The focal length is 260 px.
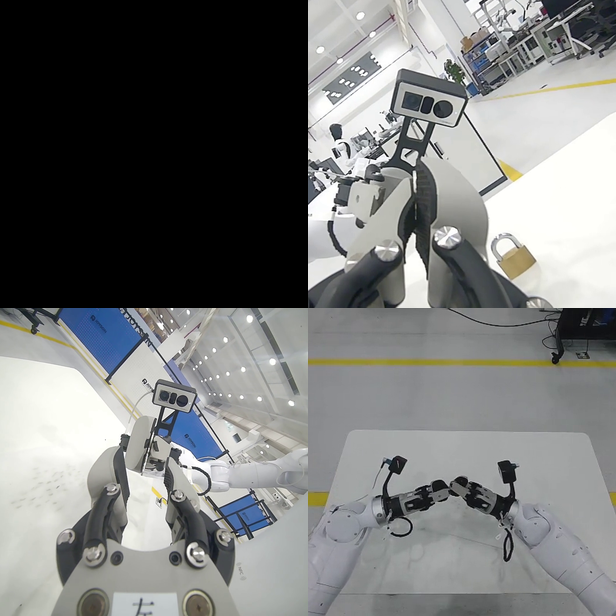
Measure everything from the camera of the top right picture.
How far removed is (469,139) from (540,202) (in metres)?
1.664

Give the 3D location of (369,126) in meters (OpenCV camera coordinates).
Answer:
(-1.963, -0.646, 5.487)

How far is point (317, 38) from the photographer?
15.658ft

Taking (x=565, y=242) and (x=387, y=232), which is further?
(x=565, y=242)

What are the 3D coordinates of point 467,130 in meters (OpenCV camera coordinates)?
(0.046, -0.193, 2.101)

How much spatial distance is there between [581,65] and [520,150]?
2.176m

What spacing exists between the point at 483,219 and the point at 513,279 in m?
0.304

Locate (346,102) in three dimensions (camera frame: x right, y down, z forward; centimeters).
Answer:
(-251.3, -121.4, 552.4)

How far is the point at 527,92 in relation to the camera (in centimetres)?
447.4

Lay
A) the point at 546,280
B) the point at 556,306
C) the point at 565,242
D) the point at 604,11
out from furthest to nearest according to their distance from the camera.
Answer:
the point at 604,11, the point at 565,242, the point at 546,280, the point at 556,306

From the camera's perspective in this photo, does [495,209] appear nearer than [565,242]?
No

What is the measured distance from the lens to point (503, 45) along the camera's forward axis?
5601 millimetres

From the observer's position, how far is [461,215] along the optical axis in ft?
0.311

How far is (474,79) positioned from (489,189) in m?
4.052

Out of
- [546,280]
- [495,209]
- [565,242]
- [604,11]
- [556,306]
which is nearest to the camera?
[556,306]

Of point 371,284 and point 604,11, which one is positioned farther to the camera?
point 604,11

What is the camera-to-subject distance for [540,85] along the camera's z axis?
439.7 centimetres

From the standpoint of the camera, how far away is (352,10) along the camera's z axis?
4.892m

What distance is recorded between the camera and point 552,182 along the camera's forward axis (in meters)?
0.522

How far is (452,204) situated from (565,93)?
11.735 feet

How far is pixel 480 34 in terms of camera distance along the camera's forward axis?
17.563 feet

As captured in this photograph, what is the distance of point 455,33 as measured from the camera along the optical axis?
5.004 meters

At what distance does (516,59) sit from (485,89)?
814mm
